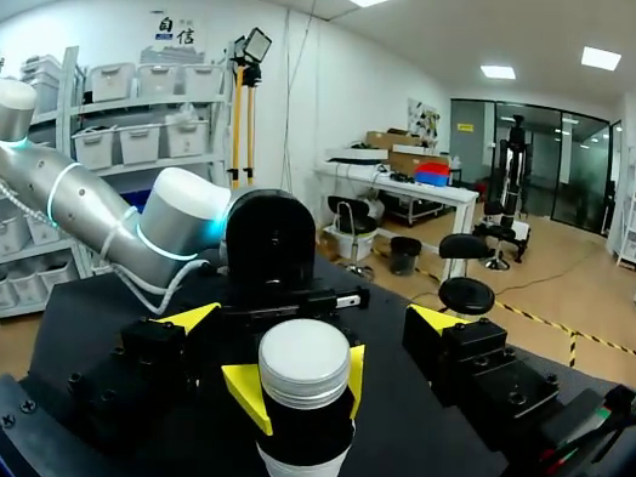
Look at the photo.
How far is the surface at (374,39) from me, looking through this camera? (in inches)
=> 105.9
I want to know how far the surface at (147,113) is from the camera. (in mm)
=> 1464
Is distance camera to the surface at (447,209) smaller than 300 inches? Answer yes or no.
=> yes
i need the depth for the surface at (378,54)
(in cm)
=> 287.4
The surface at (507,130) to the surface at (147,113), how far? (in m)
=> 5.951
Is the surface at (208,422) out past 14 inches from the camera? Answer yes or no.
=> no
